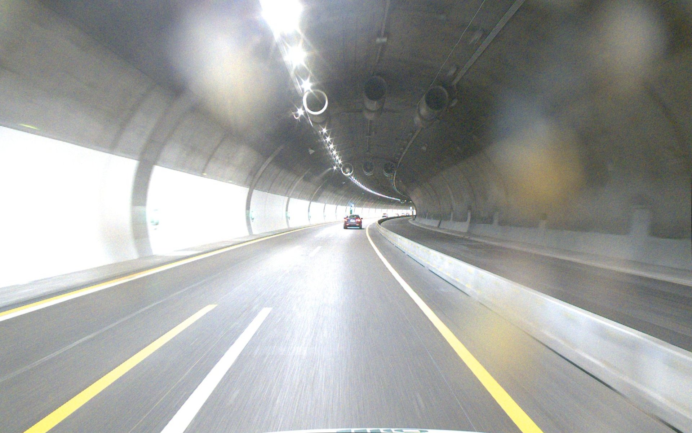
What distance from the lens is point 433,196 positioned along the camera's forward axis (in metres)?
73.9

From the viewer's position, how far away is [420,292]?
446 inches

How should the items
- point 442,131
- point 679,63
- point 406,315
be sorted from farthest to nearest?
point 442,131, point 679,63, point 406,315

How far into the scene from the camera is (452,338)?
7078 mm

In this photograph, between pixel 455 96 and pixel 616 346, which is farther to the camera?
pixel 455 96

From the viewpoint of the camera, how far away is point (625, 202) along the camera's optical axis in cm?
2087

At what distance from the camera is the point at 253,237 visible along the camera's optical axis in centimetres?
3402

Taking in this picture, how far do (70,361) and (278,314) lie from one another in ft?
10.9

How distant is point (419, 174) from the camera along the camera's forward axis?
235ft

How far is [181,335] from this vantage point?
7224mm

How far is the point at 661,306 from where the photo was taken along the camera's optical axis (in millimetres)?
10066

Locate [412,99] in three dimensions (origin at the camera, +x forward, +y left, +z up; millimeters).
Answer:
(34111, -3557, 6364)

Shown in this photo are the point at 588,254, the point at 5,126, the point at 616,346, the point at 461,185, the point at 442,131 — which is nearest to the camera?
the point at 616,346

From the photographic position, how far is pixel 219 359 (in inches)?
234

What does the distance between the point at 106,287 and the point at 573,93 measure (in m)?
16.6

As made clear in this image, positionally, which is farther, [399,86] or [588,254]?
[399,86]

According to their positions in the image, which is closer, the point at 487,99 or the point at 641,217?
the point at 641,217

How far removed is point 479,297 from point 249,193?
30143mm

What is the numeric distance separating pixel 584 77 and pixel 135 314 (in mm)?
16166

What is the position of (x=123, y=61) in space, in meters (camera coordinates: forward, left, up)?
(14.17, 5.55, 3.51)

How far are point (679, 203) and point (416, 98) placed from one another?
18.6 meters

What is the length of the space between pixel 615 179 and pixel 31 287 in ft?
62.6

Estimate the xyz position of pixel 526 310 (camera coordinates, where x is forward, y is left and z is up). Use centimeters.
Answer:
(799, -240, -127)
